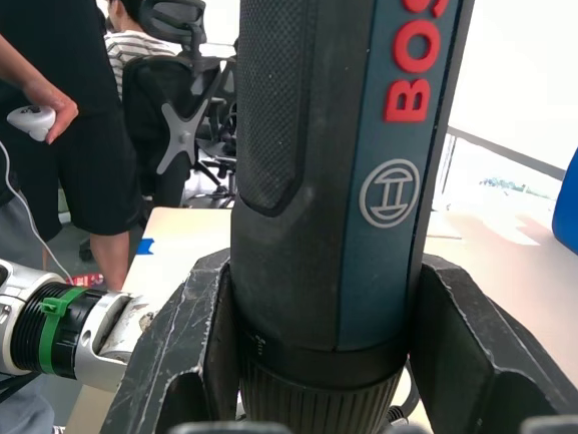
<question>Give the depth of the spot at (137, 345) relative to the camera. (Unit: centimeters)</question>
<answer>6.2 centimeters.</answer>
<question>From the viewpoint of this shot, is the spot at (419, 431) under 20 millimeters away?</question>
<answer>No.</answer>
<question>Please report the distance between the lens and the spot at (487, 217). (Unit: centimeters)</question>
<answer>69.7 centimeters.</answer>
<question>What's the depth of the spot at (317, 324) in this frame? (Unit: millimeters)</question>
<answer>66 millimeters.</answer>
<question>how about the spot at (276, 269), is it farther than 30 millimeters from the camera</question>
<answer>Yes.</answer>
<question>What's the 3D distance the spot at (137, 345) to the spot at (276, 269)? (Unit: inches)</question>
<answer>1.0 inches.</answer>
